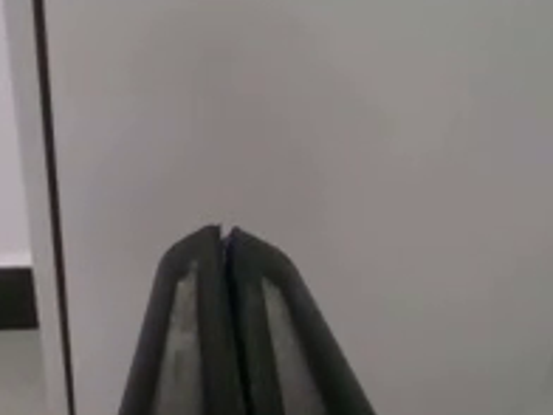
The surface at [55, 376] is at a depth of 40 centimetres.
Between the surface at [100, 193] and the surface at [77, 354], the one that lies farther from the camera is the surface at [77, 354].
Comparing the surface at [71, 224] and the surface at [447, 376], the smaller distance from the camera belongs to the surface at [71, 224].
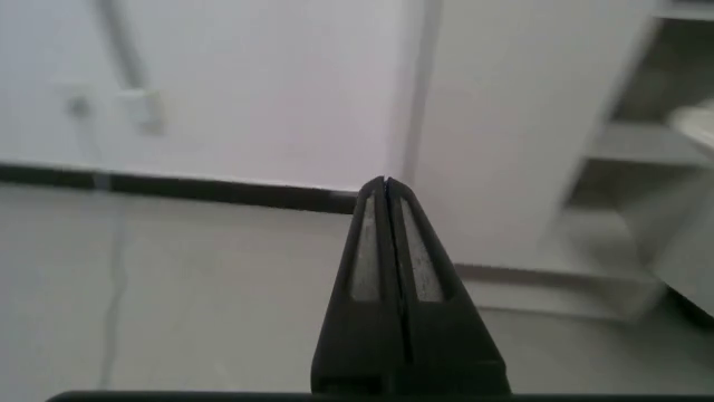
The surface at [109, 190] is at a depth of 92 centimetres.
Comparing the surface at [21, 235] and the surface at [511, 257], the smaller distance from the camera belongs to the surface at [511, 257].
